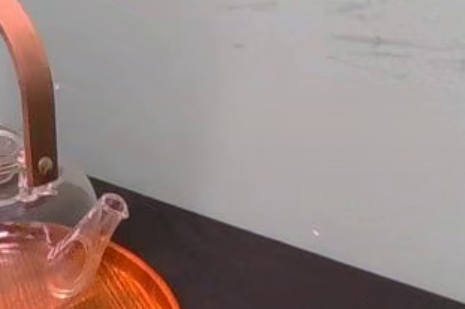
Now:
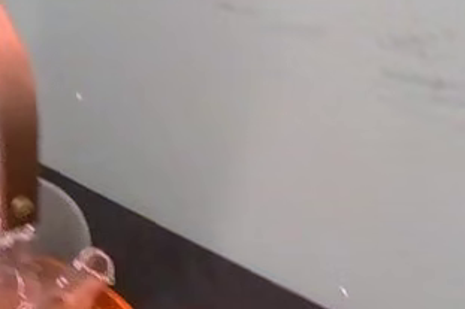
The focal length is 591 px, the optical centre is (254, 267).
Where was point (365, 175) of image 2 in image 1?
[324, 127]
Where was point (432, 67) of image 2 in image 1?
[372, 28]
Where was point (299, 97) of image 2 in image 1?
[261, 66]
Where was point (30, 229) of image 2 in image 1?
[52, 186]
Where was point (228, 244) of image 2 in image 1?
[208, 205]
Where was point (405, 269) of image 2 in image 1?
[366, 205]
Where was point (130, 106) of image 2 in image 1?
[107, 90]
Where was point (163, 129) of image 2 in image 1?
[140, 107]
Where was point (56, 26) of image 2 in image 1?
hidden
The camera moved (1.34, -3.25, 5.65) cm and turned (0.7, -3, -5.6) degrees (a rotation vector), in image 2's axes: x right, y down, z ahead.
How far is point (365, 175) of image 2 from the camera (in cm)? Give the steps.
In image 1: (324, 127)
Lens distortion: small
Corrected for the turn = (324, 127) rotated by (-0.7, 3, 5.6) degrees = (368, 143)
Parallax in y = 143 − 175 = -32 px
Pixels from centre = 143 − 267 = -124 px
Depth = (focal length × move down − pixels from centre × move ahead) ÷ parallax = (591 × (-3.25) − (-124) × 5.65) ÷ (-32) = (-1920.75 − (-700.6)) ÷ (-32) = -1220.15 ÷ (-32) = 38.1 cm
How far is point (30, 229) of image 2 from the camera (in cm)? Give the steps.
In image 1: (52, 186)
Lens distortion: small
Corrected for the turn = (52, 186) rotated by (-0.7, 3, 5.6) degrees = (95, 177)
Parallax in x = 95 − 30 = 65 px
Pixels from centre = 95 − 254 = -159 px
Depth = (focal length × move right − pixels from centre × move ahead) ÷ parallax = (591 × 1.34 − (-159) × 5.65) ÷ 65 = (791.94 − (-898.35)) ÷ 65 = 1690.29 ÷ 65 = 26.0 cm
